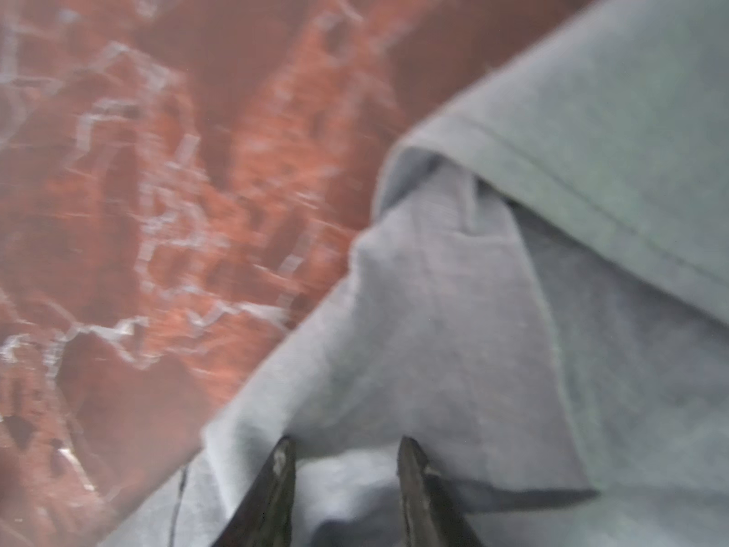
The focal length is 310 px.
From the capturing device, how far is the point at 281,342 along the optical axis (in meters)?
0.11

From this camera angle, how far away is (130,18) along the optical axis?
116mm

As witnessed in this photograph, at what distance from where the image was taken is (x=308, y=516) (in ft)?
0.34

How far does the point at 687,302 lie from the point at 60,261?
0.765 feet

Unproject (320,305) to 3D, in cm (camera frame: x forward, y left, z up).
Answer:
(10.3, 1.5, -1.0)

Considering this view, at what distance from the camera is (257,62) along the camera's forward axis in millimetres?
105

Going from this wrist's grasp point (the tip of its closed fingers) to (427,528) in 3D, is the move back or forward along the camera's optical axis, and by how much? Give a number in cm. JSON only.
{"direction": "back", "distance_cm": 2.9}

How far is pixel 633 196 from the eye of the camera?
7.8 centimetres

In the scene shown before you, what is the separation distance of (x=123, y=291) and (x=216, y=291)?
5.2 centimetres

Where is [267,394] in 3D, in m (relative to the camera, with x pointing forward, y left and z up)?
(0.101, 0.033, -0.038)

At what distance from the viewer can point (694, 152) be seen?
0.08 m

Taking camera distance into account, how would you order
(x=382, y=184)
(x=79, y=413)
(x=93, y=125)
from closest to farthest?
(x=382, y=184)
(x=93, y=125)
(x=79, y=413)

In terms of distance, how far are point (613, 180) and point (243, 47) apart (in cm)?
11.8

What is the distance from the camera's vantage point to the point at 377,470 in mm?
98

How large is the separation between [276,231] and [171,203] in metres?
0.05

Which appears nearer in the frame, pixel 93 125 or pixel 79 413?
pixel 93 125

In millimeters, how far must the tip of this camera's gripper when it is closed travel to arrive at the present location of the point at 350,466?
10

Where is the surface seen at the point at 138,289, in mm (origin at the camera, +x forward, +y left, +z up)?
(129, 100, -7)

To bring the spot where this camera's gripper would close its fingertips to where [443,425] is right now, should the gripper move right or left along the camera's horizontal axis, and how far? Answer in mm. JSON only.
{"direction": "right", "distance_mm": 31}

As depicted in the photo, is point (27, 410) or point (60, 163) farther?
point (27, 410)

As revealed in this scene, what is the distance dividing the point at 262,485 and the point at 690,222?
0.376 feet

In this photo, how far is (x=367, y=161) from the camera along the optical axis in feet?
0.32

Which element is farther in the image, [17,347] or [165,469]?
[17,347]

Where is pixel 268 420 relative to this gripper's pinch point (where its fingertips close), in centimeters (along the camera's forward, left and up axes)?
(0.8, 2.5, 0.4)

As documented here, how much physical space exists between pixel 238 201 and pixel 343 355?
66 mm

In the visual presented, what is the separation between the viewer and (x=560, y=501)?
86mm

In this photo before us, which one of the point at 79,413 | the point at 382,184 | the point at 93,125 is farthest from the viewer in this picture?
the point at 79,413
